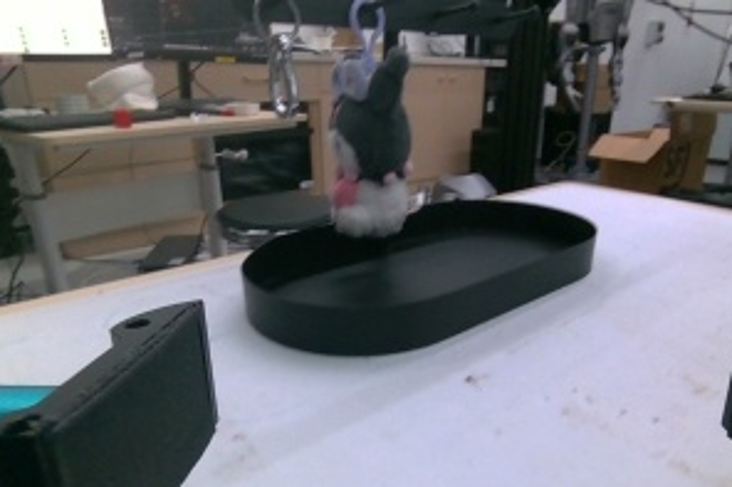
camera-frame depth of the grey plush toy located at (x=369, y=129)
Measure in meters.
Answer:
0.352 meters.
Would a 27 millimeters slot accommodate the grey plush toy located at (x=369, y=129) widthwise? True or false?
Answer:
False.
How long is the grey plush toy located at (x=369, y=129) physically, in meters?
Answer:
0.106 meters.
